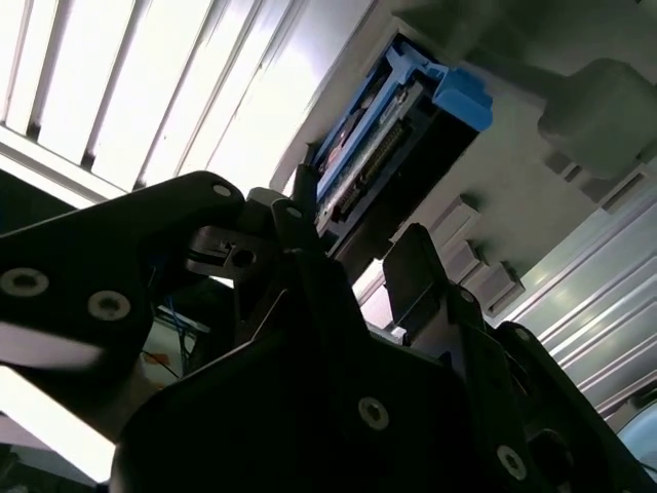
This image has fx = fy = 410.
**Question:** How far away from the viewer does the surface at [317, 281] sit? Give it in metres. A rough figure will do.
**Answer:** about 0.09 m

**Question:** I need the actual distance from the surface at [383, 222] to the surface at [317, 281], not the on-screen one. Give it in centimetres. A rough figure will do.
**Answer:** about 6 cm

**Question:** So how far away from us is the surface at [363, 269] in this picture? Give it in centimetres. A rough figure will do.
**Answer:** about 15 cm

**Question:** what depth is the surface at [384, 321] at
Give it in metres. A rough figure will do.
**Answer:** about 0.36 m

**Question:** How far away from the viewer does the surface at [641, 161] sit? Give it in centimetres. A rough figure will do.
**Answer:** about 25 cm

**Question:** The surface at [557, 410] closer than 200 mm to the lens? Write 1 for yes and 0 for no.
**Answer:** 1

